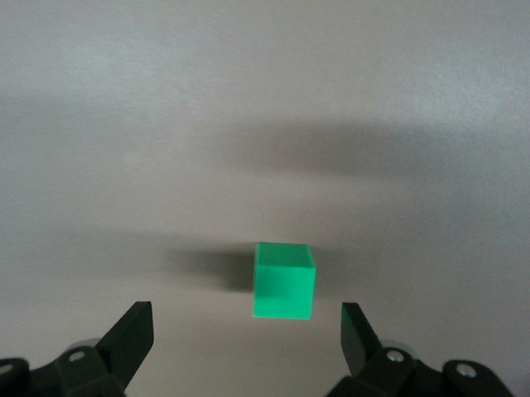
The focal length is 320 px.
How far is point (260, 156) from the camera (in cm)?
20.1
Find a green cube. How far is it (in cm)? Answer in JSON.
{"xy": [283, 280], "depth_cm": 17.3}
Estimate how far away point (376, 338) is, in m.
0.12
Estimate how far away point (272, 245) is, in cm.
20.9
